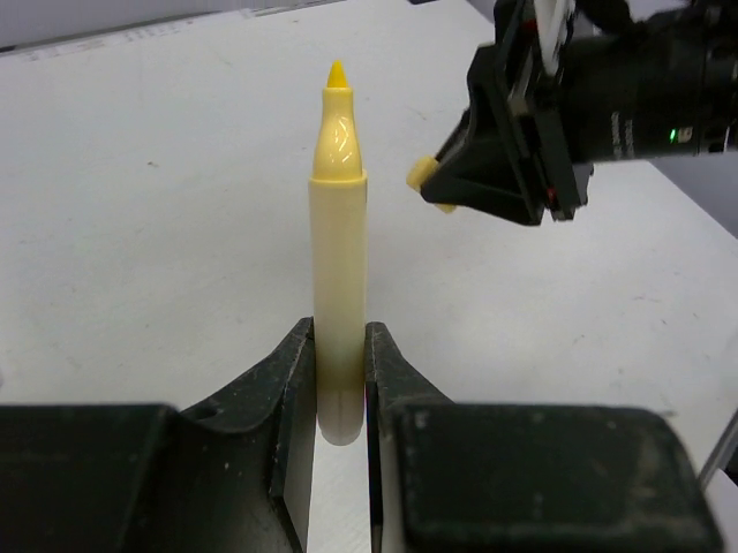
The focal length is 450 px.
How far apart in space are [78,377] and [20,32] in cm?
39.4

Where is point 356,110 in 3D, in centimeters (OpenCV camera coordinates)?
(-0.4, -20.1, 53.3)

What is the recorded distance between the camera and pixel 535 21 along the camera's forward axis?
18.6cm

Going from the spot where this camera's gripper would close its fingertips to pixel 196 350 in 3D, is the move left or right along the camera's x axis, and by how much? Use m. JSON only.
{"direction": "left", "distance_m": 0.121}

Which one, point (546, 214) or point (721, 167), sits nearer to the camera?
point (546, 214)

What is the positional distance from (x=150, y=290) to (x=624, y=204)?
0.562 metres

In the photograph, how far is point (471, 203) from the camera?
0.904ft

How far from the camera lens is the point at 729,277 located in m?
0.559

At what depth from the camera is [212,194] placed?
424 millimetres

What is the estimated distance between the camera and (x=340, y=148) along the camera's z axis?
0.339 feet

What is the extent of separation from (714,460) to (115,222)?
58.5cm

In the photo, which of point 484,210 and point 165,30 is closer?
point 484,210

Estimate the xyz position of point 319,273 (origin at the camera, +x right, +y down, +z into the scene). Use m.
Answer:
(-0.010, -0.002, 0.115)

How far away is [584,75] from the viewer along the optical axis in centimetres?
18.9

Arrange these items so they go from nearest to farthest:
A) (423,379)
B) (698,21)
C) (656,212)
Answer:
(423,379)
(698,21)
(656,212)

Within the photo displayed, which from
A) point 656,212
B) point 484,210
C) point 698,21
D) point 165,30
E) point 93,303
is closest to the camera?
point 698,21

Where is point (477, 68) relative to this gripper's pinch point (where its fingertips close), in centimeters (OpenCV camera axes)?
(5.5, -10.6, 4.0)

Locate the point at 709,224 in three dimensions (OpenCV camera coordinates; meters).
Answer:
(0.473, -0.077, 0.606)

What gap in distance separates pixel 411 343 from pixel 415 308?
0.036m

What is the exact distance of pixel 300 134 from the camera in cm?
49.0

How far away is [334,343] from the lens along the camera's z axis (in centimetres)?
12.1

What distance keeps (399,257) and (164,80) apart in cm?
31.4

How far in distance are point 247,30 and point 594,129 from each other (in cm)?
49.8

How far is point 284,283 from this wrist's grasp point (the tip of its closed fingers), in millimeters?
256

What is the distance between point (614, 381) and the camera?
43.6 centimetres

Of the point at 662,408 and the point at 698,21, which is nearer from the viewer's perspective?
the point at 698,21

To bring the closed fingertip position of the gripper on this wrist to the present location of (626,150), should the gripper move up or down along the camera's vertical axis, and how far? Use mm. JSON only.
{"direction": "up", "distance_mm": 73}
